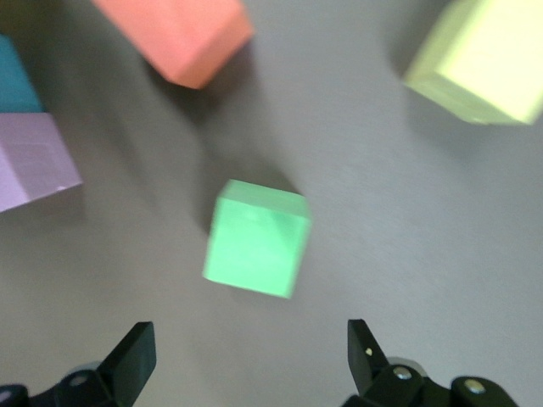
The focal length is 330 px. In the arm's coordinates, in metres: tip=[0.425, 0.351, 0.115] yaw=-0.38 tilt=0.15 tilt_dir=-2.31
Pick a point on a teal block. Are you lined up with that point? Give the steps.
Teal block: pixel (18, 80)
Going straight down, the gripper lands at: (261, 270)
Error right in the image ≈ -0.180 m
Error up in the image ≈ 0.129 m
Image right, in the arm's axes = (cos(yaw), sin(yaw)) = (cos(-0.38), sin(-0.38)) = (0.929, -0.371)
Image up, in the arm's axes = (-sin(yaw), cos(yaw)) = (0.371, 0.929)
Move = error right × image right + error up × image up = -0.180 × (0.929, -0.371) + 0.129 × (0.371, 0.929) = (-0.119, 0.187) m
Target = tip + move = (0.425, 0.351) + (-0.119, 0.187) = (0.306, 0.538) m
Distance to move = √((-0.119)² + 0.187²) = 0.222 m
Lined up (within 0.02 m)? 0.222 ≥ 0.02, so no
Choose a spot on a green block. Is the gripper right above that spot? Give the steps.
Green block: pixel (257, 238)
Going straight down, the gripper lands at: (261, 270)
Error right in the image ≈ -0.003 m
Error up in the image ≈ 0.023 m
Image right, in the arm's axes = (cos(yaw), sin(yaw)) = (cos(-0.38), sin(-0.38)) = (0.929, -0.371)
Image up, in the arm's axes = (-sin(yaw), cos(yaw)) = (0.371, 0.929)
Move = error right × image right + error up × image up = -0.003 × (0.929, -0.371) + 0.023 × (0.371, 0.929) = (0.006, 0.022) m
Target = tip + move = (0.425, 0.351) + (0.006, 0.022) = (0.431, 0.373) m
Distance to move = √(0.006² + 0.022²) = 0.023 m
Lined up (within 0.02 m)? 0.023 ≥ 0.02, so no
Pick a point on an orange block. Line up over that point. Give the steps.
Orange block: pixel (180, 34)
Going straight down, the gripper lands at: (261, 270)
Error right in the image ≈ -0.043 m
Error up in the image ≈ 0.146 m
Image right, in the arm's axes = (cos(yaw), sin(yaw)) = (cos(-0.38), sin(-0.38)) = (0.929, -0.371)
Image up, in the arm's axes = (-sin(yaw), cos(yaw)) = (0.371, 0.929)
Move = error right × image right + error up × image up = -0.043 × (0.929, -0.371) + 0.146 × (0.371, 0.929) = (0.014, 0.152) m
Target = tip + move = (0.425, 0.351) + (0.014, 0.152) = (0.439, 0.503) m
Distance to move = √(0.014² + 0.152²) = 0.153 m
Lined up already (within 0.02 m)? 0.153 ≥ 0.02, so no
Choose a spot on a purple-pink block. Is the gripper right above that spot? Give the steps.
Purple-pink block: pixel (33, 161)
Going straight down, the gripper lands at: (261, 270)
Error right in the image ≈ -0.158 m
Error up in the image ≈ 0.073 m
Image right, in the arm's axes = (cos(yaw), sin(yaw)) = (cos(-0.38), sin(-0.38)) = (0.929, -0.371)
Image up, in the arm's axes = (-sin(yaw), cos(yaw)) = (0.371, 0.929)
Move = error right × image right + error up × image up = -0.158 × (0.929, -0.371) + 0.073 × (0.371, 0.929) = (-0.120, 0.126) m
Target = tip + move = (0.425, 0.351) + (-0.120, 0.126) = (0.305, 0.477) m
Distance to move = √((-0.120)² + 0.126²) = 0.174 m
Lined up (within 0.02 m)? 0.174 ≥ 0.02, so no
